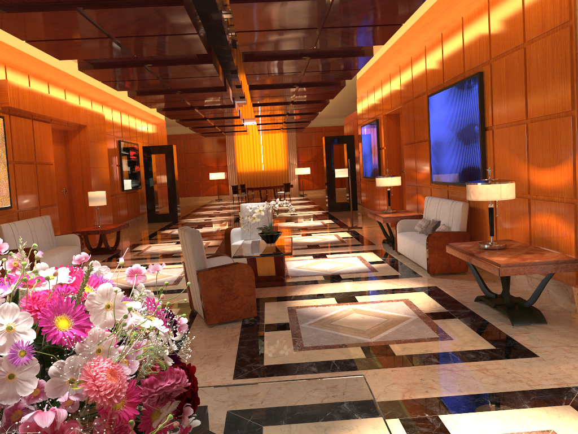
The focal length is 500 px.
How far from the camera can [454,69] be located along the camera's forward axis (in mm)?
7184

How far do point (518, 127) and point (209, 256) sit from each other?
368 cm

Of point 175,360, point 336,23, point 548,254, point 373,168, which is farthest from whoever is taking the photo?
point 373,168

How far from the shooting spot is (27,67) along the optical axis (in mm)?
8951

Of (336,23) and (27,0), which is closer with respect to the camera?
(27,0)

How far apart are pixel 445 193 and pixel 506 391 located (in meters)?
4.91

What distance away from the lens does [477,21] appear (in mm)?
6351

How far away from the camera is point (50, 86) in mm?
9806

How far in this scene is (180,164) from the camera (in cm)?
2769

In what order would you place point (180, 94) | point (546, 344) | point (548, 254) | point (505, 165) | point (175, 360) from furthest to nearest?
point (180, 94) > point (505, 165) > point (548, 254) > point (546, 344) > point (175, 360)

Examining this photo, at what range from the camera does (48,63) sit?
988cm

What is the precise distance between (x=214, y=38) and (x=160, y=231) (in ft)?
19.1

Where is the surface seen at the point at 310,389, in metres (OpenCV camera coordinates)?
(0.07, 0.66, 1.73)

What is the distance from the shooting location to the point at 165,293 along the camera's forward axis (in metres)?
6.43

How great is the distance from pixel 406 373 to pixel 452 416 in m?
0.66

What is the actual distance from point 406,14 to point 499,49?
45.5 inches

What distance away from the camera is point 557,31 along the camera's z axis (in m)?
4.66

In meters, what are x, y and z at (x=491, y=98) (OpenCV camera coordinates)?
(2.47, -1.20, 6.10)

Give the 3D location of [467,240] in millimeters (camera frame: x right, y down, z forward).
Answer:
(2306, 562, 6477)

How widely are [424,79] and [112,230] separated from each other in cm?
647

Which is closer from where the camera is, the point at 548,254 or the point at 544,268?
the point at 544,268

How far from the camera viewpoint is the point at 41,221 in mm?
8380
